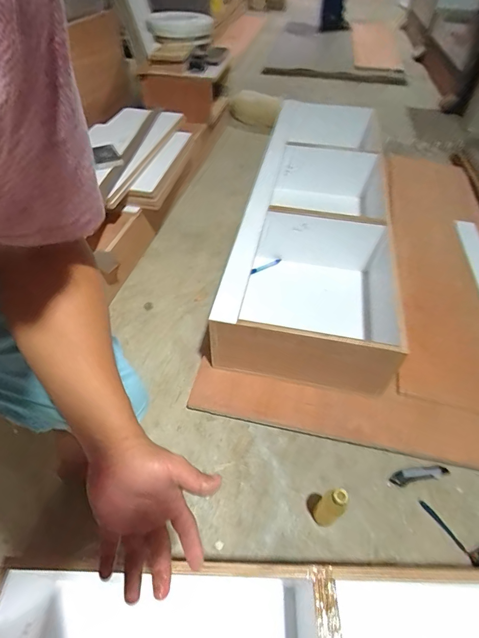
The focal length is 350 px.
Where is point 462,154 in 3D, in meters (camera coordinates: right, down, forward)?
(1.336, -0.985, 2.105)

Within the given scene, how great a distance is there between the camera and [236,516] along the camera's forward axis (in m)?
0.837

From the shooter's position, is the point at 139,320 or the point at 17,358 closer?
the point at 17,358

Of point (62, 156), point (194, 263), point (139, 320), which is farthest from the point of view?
point (194, 263)

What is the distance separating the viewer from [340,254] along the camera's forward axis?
126.9cm

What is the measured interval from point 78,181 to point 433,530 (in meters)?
1.012

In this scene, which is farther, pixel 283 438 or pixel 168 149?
pixel 168 149

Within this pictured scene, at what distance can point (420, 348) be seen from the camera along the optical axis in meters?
1.261

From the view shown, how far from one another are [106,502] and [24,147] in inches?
12.54

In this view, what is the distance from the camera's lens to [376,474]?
91.1 centimetres

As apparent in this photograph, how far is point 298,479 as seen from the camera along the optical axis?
88.4 centimetres

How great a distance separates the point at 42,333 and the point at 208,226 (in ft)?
4.342

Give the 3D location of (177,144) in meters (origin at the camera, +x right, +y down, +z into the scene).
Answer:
(-0.285, -0.800, 1.615)

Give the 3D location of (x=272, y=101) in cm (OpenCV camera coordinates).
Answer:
(19.5, -128.5, 208.2)

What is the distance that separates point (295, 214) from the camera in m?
1.211

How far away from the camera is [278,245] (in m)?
1.314

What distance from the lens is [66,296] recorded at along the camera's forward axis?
1.088ft

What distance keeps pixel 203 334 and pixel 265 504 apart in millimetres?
551

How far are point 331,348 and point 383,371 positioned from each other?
140 mm

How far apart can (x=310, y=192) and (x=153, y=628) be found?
1674mm

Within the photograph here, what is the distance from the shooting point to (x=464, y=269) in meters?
1.355

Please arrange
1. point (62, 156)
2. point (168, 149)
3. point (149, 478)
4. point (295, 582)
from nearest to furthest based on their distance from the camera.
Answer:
point (62, 156)
point (149, 478)
point (295, 582)
point (168, 149)

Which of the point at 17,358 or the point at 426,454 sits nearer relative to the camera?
the point at 17,358
